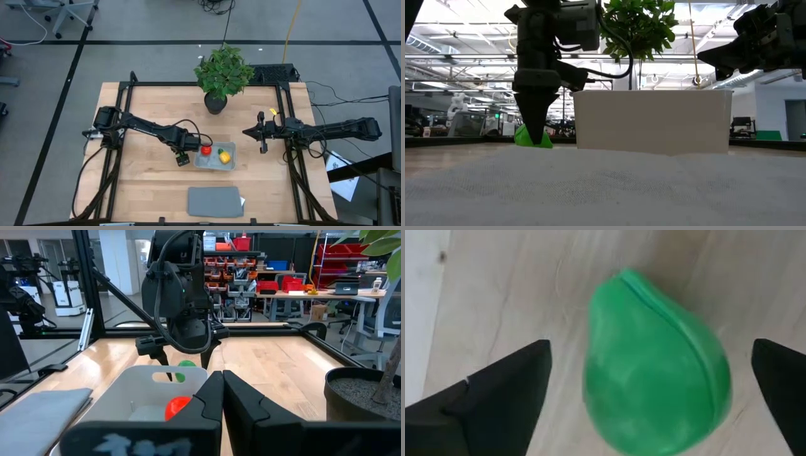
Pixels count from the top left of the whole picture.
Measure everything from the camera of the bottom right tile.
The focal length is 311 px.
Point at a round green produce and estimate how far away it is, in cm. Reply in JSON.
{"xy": [658, 380], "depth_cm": 8.8}
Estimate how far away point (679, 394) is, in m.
0.087
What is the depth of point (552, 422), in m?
0.142
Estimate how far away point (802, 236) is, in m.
0.112
